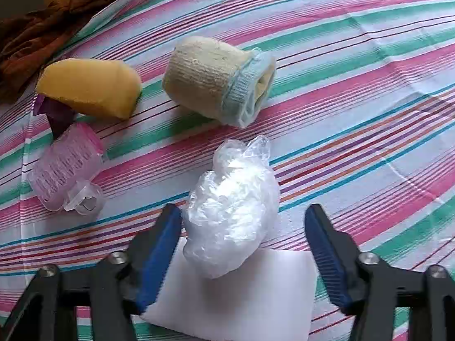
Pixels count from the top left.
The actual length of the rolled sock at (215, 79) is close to 7.1 cm.
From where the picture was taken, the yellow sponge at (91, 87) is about 14.6 cm away.
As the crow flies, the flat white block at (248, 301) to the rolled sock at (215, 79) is 12.5 cm.
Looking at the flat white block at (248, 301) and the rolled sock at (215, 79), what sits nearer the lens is the flat white block.
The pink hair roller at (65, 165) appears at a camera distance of 14.9 cm.
